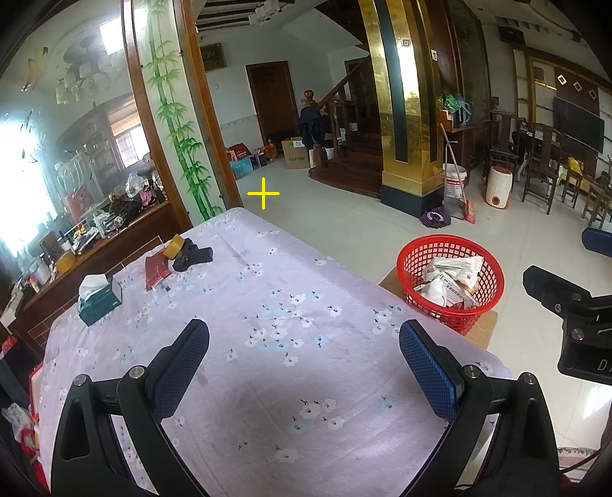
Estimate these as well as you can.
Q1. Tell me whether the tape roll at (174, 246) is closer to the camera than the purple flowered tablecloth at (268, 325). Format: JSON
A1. {"answer": false}

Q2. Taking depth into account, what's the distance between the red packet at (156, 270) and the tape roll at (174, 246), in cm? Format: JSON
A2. {"answer_cm": 8.7}

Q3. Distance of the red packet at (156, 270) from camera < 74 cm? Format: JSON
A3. {"answer": true}

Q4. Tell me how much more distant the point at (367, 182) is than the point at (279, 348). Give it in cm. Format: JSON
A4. {"answer_cm": 210.7}

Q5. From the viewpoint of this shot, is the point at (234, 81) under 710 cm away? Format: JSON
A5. {"answer": true}

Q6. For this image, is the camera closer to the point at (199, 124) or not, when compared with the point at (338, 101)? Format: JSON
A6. {"answer": true}

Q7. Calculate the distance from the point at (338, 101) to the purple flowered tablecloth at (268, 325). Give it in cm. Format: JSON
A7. {"answer_cm": 327.1}

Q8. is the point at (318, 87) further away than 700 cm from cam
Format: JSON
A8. {"answer": false}

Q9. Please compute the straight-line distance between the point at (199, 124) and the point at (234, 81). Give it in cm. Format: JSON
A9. {"answer_cm": 383.4}

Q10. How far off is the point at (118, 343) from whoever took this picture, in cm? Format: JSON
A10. {"answer_cm": 37.2}

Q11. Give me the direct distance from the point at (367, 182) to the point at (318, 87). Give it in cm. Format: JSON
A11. {"answer_cm": 368.6}

